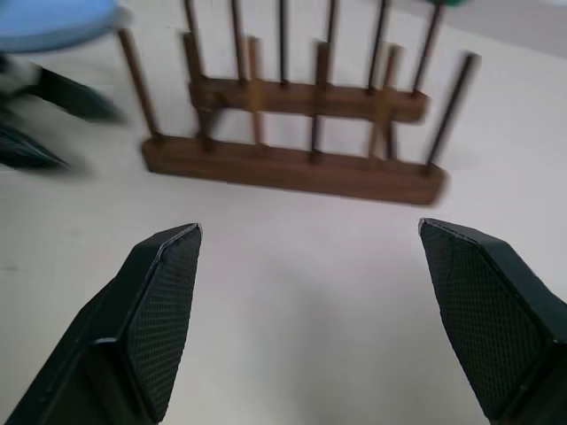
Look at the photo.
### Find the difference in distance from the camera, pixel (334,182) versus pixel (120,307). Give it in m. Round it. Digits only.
0.17

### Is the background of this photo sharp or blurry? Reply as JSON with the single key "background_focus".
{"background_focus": "blurry"}

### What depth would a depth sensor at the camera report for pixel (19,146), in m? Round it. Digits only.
0.23

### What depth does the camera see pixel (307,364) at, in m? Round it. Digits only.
0.16

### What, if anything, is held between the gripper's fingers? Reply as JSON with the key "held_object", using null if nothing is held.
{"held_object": null}

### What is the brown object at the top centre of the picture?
A wooden dish rack with upright pegs

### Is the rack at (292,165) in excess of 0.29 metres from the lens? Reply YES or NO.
NO.

